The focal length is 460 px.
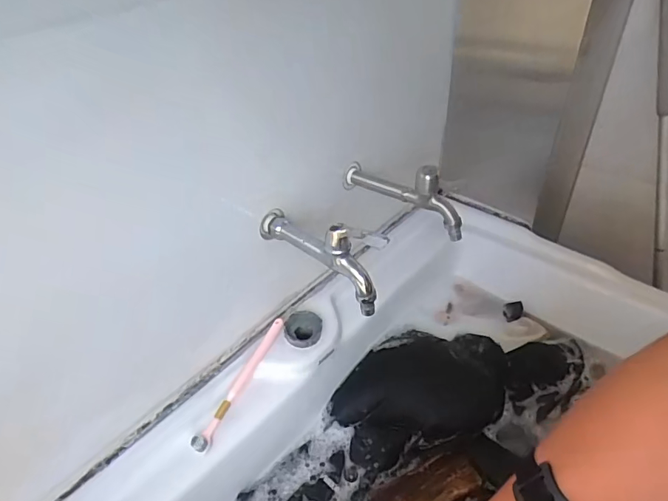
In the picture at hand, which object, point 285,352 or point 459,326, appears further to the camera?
point 459,326

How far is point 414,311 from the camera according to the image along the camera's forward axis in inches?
31.56

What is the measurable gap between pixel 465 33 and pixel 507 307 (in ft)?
2.241

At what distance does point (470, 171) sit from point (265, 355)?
999 millimetres

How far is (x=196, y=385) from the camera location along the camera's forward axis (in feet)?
1.887

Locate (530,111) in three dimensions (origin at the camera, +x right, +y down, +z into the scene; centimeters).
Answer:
(54.9, -38.9, 129.0)

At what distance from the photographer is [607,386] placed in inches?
13.41

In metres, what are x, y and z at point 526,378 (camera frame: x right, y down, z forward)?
(0.292, 0.194, 0.701)

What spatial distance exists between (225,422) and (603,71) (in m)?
0.835

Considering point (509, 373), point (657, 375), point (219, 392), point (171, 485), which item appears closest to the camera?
point (657, 375)

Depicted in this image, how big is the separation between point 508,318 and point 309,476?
16.88 inches

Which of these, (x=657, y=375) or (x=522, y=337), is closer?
(x=657, y=375)

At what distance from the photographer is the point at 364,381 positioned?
675 mm

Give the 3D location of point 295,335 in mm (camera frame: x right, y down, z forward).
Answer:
(-53, 118, 647)

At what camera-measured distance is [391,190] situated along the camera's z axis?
0.617 metres

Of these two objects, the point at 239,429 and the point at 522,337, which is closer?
the point at 239,429

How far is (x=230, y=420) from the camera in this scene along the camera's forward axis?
0.572m

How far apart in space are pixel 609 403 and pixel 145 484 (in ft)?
1.549

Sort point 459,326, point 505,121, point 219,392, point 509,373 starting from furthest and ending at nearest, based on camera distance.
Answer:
1. point 505,121
2. point 459,326
3. point 509,373
4. point 219,392

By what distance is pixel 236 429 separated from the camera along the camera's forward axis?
1.872ft

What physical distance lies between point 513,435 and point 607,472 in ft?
1.088

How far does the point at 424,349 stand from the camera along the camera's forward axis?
70.7 centimetres

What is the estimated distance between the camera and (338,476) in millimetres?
613
